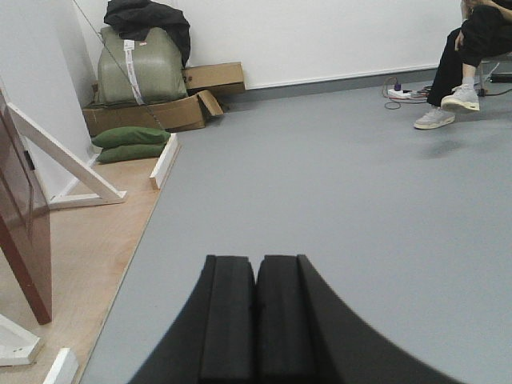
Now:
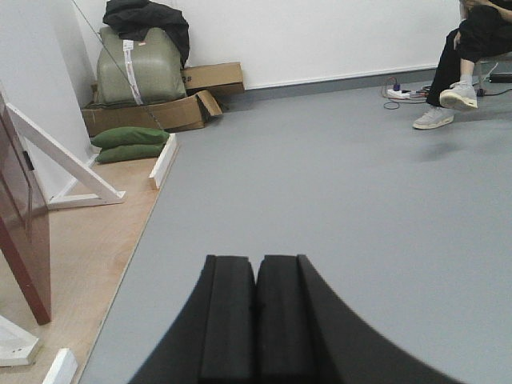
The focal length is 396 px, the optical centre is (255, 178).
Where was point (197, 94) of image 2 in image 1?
[198, 94]
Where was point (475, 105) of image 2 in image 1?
[477, 108]
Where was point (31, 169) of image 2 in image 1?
[32, 168]
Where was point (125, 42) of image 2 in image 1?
[126, 41]
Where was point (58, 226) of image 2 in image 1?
[59, 225]
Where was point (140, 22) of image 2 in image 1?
[141, 22]
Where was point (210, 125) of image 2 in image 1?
[210, 125]
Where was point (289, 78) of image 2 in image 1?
[290, 78]
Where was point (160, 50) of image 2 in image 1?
[161, 49]
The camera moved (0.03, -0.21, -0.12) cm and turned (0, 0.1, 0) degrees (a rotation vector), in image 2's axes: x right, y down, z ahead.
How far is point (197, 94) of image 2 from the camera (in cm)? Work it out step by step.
Same point in image 1: (198, 94)
Lens distortion: small
Corrected for the turn = (198, 94) rotated by (0, -0.1, 0) degrees = (197, 94)
Shift in x = 197 - 197 = 0 px, too small to triangulate
Depth ~ 290.9 cm
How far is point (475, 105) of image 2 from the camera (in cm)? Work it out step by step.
Same point in image 1: (477, 108)
Lens distortion: small
Corrected for the turn = (477, 108) rotated by (0, -0.1, 0) degrees = (476, 108)
Shift in y = 108 - 105 = 3 px, too small to triangulate
Depth ~ 206.8 cm
